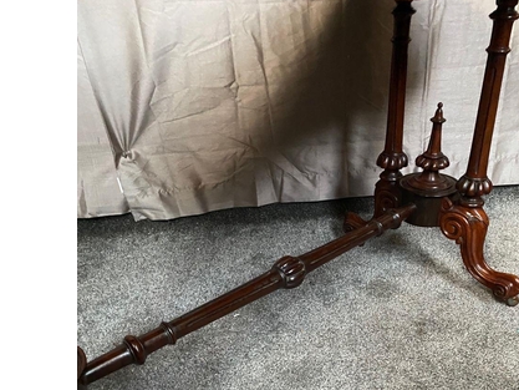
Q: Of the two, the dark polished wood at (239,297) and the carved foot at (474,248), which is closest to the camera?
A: The dark polished wood
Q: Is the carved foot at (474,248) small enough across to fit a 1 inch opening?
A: No
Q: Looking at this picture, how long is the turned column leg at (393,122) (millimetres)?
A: About 410 millimetres
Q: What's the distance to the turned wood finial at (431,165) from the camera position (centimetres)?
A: About 134.9 centimetres
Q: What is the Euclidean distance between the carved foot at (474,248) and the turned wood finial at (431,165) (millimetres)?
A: About 187 millimetres
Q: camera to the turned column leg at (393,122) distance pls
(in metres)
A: About 1.358 metres
